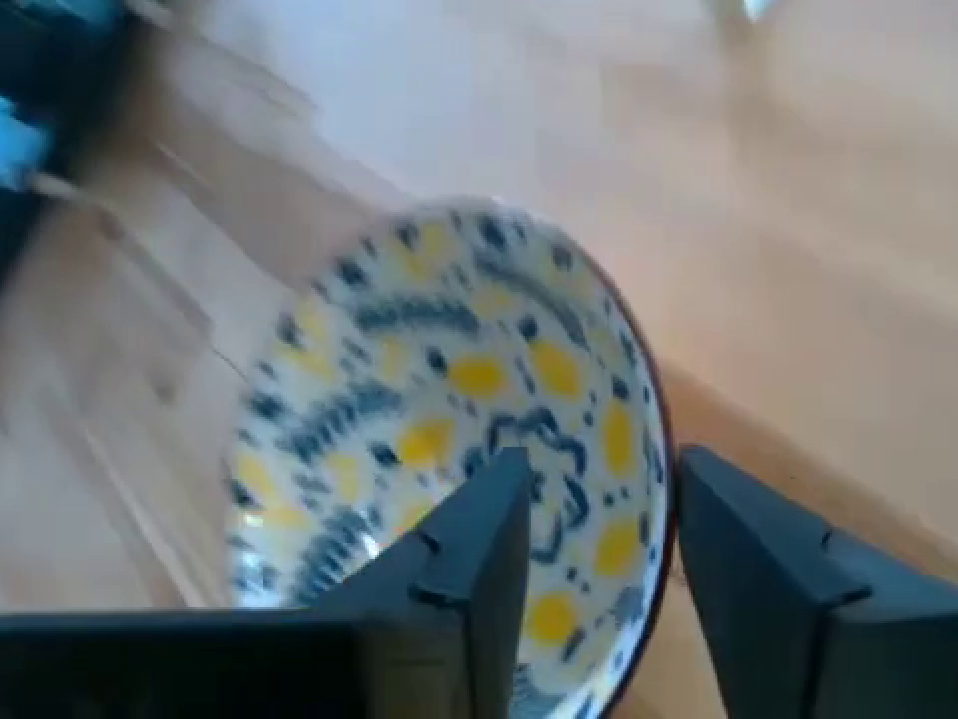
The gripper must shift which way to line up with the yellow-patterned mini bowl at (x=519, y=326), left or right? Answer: left
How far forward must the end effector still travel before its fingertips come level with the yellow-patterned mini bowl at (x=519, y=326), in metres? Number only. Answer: 0.035
